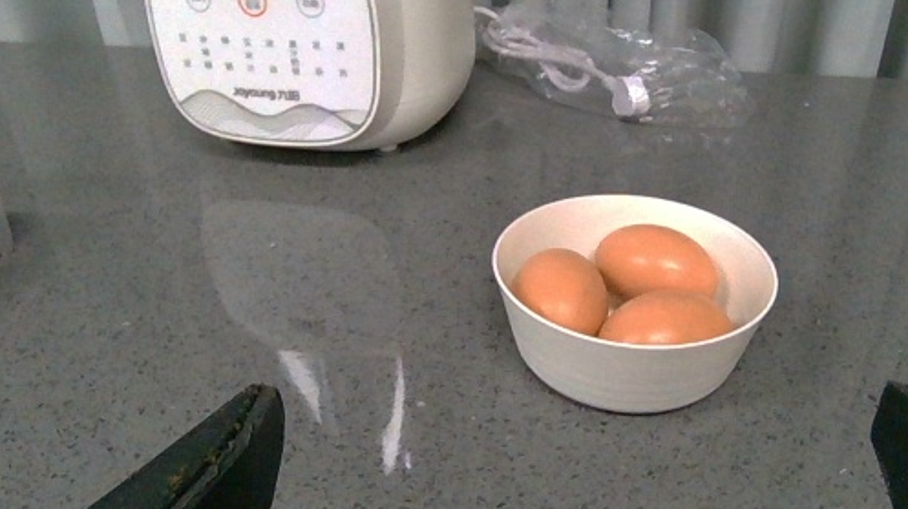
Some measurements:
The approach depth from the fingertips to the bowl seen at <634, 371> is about 13.4cm.
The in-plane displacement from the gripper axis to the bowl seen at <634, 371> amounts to 3.9cm to the right and 10.7cm down.
